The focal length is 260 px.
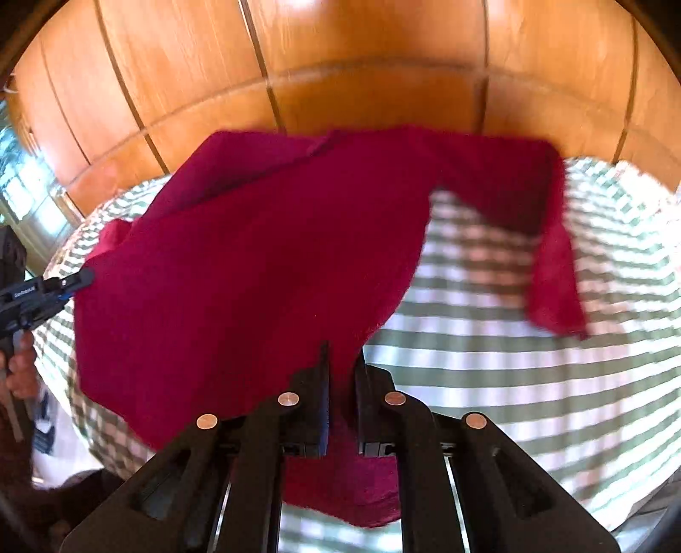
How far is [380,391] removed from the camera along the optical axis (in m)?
0.081

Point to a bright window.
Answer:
[26, 192]

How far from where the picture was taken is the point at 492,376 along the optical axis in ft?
0.521

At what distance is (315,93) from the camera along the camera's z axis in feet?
1.396

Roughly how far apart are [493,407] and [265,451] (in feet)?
0.536

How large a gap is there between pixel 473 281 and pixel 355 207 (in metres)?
0.120

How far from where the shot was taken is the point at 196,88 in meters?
0.410

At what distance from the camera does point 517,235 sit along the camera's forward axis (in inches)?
8.69

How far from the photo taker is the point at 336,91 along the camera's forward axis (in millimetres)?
416

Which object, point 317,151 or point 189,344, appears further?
point 317,151

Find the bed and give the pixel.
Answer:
(532, 374)

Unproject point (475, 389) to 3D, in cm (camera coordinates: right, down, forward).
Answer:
(9.2, 7.3, 15.6)

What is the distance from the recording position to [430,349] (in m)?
0.178

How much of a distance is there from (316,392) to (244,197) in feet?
0.716

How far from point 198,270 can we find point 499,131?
0.577 m

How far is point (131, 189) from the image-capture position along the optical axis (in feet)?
2.128

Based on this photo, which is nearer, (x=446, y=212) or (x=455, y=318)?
(x=455, y=318)

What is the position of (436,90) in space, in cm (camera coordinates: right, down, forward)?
(17.8, -36.7, 37.4)

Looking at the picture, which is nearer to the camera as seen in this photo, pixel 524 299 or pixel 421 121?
pixel 524 299
